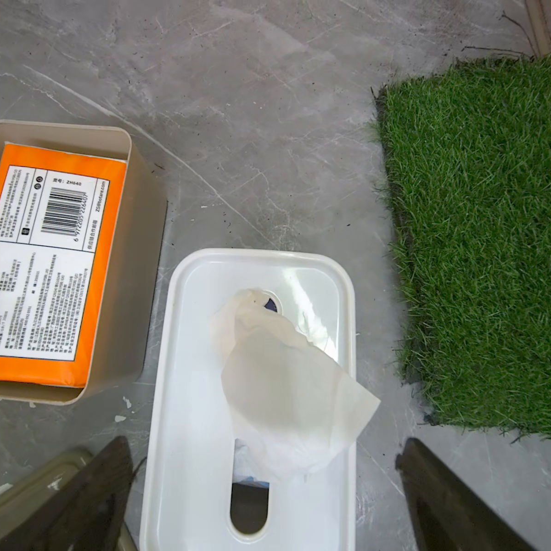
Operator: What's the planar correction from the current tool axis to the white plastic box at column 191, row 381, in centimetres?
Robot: Left by 4.6 cm and down by 6.0 cm.
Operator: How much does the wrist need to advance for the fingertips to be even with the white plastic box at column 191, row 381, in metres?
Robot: 0.089 m.
